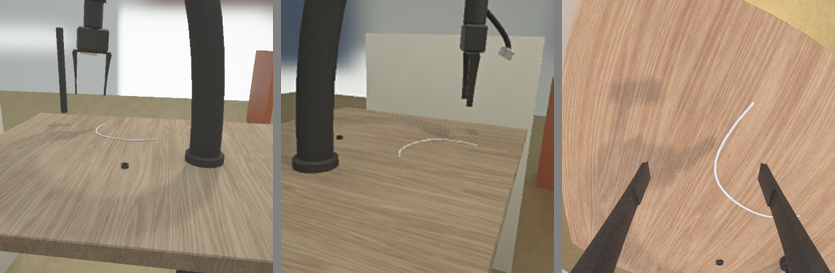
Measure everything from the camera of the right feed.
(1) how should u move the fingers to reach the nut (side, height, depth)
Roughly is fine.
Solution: 0.04 meters to the right; 0.32 meters down; 0.09 meters forward
